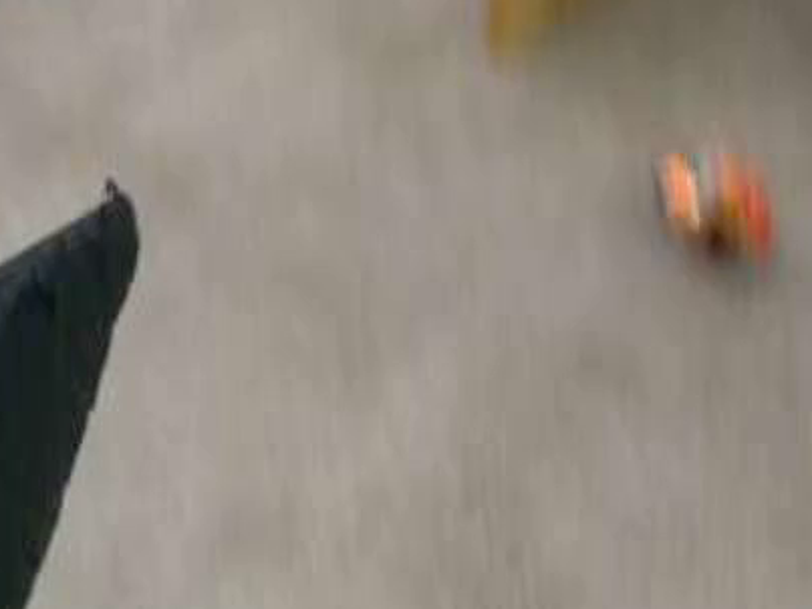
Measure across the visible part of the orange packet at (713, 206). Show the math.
True size ~ 7.9 cm
Opposite edges: (663, 206), (770, 206)
Size in pixels = 770 - 663 = 107 px
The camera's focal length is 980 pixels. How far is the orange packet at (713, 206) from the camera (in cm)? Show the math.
Distance from the camera = focal length * true size / size in pixels = 980 * 7.9 / 107 = 72.4 cm
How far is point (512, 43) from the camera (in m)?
0.96
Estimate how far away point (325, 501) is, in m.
0.57
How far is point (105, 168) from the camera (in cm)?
81.2
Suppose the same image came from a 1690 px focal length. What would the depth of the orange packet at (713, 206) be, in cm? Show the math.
Distance from the camera = focal length * true size / size in pixels = 1690 * 7.9 / 107 = 124.8 cm
